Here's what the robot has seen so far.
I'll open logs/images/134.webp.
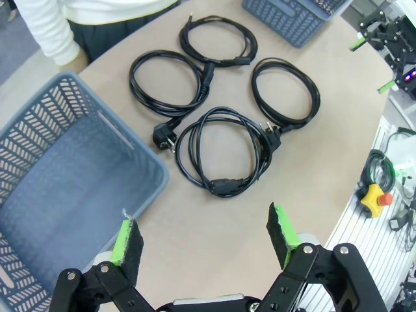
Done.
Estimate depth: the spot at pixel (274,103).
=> 47.2 centimeters
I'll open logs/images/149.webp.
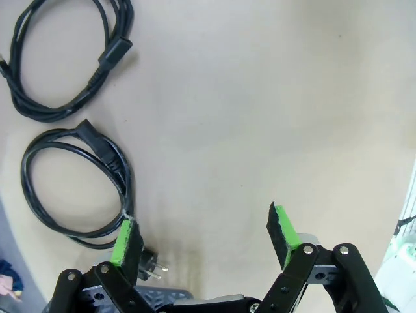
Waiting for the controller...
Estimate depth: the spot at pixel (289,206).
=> 25.5 centimeters
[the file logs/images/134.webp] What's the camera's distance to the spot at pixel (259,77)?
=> 48.2 centimeters
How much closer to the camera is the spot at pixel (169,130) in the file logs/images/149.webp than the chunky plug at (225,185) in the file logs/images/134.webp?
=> 14.7 centimeters
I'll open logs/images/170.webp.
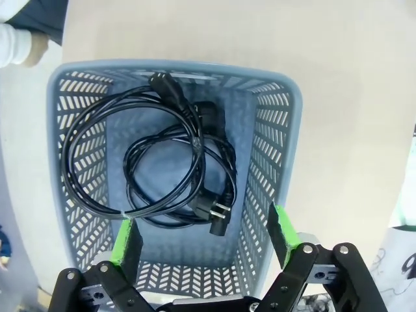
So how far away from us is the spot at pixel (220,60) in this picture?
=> 28.8 centimeters
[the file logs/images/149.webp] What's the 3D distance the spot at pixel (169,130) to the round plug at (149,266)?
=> 15.5 centimeters
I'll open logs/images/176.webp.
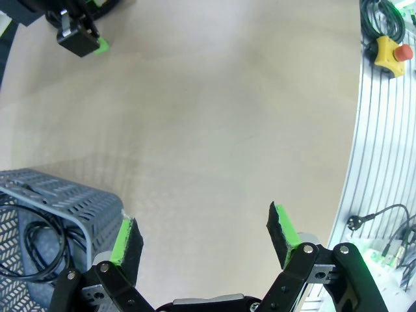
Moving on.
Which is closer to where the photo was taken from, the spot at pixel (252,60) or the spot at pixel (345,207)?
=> The spot at pixel (252,60)
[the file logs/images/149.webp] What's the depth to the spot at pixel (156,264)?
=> 26.4 centimeters
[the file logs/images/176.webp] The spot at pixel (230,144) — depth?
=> 30.6 centimeters
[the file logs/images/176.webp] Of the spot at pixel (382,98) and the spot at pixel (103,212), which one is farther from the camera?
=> The spot at pixel (382,98)
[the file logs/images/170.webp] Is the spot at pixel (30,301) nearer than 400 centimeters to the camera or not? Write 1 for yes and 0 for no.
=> 1
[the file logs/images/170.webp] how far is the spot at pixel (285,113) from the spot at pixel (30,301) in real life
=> 298.8 centimeters
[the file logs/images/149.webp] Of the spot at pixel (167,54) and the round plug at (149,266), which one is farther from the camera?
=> The round plug at (149,266)
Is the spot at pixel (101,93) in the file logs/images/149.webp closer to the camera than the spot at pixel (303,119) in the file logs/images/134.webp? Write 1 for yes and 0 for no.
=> 1
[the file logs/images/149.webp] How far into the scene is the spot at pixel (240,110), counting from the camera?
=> 22.3 centimeters
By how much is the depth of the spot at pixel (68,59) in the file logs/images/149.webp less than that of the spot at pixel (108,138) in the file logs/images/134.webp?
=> 18.2 centimeters
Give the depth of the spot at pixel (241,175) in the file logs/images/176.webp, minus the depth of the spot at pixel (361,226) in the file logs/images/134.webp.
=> -29.3 centimeters
